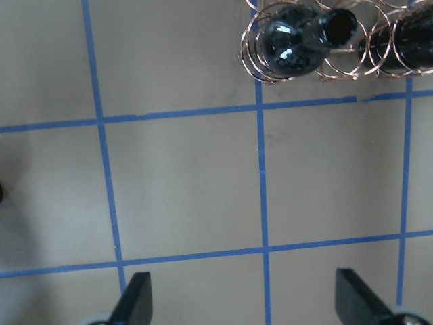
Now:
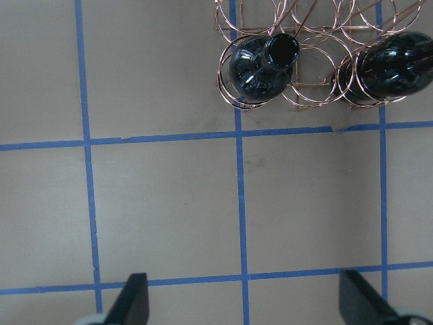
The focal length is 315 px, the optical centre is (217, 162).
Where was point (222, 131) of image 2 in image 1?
[242, 104]
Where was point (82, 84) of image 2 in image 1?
[91, 57]
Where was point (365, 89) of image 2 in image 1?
[401, 58]
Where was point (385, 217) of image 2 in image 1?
[406, 187]
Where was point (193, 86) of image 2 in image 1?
[211, 56]
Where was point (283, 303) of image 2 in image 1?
[303, 273]
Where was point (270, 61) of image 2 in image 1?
[323, 40]
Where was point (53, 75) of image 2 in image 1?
[57, 48]
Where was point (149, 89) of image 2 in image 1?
[163, 60]
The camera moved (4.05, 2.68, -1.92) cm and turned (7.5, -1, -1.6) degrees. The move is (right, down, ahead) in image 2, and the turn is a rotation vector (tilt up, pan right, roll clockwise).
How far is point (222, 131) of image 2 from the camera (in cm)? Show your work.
Same point in image 1: (242, 104)
Lens distortion: small
With the camera's turn undone = (242, 104) rotated by (-7.5, 1, 1.6) degrees = (248, 147)
Shift in x = 248 - 222 = 26 px
Pixels from centre = 248 - 217 = 31 px
Depth = (focal length * move right - pixels from centre * move ahead) / shift = (315 * 4.05 - 31 * (-1.92)) / 26 = (1275.75 - (-59.52)) / 26 = 1335.27 / 26 = 51.4 cm
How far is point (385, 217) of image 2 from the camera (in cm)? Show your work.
Same point in image 1: (406, 187)
Lens distortion: small
With the camera's turn undone = (406, 187) rotated by (-7.5, 1, 1.6) degrees = (416, 235)
Shift in x = 416 - 385 = 31 px
Pixels from centre = 416 - 217 = 199 px
Depth = (focal length * move right - pixels from centre * move ahead) / shift = (315 * 4.05 - 199 * (-1.92)) / 31 = (1275.75 - (-382.08)) / 31 = 1657.83 / 31 = 53.5 cm
